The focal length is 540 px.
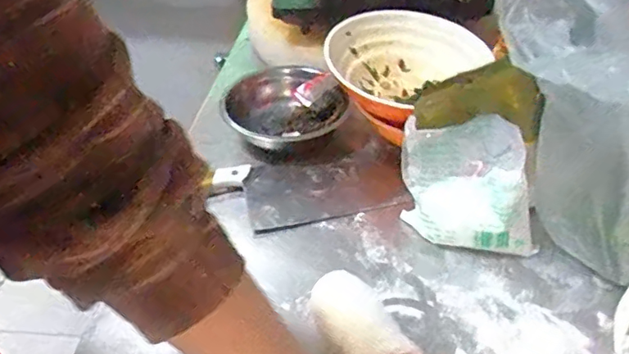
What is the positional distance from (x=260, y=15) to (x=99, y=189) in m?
0.647

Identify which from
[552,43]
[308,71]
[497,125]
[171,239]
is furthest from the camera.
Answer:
[308,71]

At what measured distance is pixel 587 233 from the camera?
0.509 metres

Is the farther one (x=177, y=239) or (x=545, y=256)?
(x=545, y=256)

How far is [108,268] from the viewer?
10.55 inches

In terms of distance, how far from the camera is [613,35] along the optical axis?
0.426 meters

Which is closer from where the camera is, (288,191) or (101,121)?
(101,121)

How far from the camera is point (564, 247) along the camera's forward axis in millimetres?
517

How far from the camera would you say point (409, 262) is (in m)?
0.523

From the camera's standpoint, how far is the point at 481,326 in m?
0.467

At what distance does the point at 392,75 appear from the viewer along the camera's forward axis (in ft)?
2.178

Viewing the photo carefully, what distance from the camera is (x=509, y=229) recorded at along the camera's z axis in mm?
493

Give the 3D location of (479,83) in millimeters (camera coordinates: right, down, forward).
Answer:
(147, -83, 482)

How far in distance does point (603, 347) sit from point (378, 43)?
42.0 cm

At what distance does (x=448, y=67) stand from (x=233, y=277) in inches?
16.61

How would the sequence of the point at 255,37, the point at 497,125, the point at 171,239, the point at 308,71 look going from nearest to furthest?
the point at 171,239, the point at 497,125, the point at 308,71, the point at 255,37

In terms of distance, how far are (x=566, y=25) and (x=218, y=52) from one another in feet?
3.258

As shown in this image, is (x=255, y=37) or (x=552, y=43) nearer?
(x=552, y=43)

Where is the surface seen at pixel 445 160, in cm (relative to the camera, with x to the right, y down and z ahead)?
(12.3, -1.6, 50.6)

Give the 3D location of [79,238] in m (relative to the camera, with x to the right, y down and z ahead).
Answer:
(-0.104, 0.027, 0.240)

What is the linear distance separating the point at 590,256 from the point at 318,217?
262mm

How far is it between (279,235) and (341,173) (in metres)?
0.119
